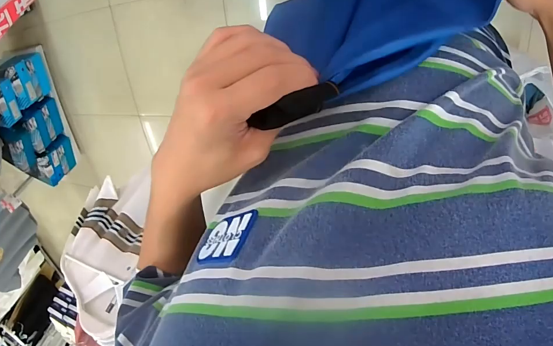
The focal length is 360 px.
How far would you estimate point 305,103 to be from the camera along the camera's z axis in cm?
22.7

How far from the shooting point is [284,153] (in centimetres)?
28.2

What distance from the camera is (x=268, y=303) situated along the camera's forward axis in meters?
0.188

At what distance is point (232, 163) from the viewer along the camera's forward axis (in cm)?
24.4

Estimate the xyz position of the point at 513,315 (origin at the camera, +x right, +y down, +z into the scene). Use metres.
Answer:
(0.116, 0.074, 0.139)

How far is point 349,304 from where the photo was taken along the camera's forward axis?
0.175 metres

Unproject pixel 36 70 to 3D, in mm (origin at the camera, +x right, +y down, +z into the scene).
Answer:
(-1474, -587, 1727)

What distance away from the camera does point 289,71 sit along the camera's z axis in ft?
0.689

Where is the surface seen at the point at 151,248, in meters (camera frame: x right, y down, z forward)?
(-0.126, 0.076, 0.337)

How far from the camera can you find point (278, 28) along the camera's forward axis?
28.9cm

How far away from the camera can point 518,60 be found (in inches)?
39.56

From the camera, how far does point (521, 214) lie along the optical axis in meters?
0.166
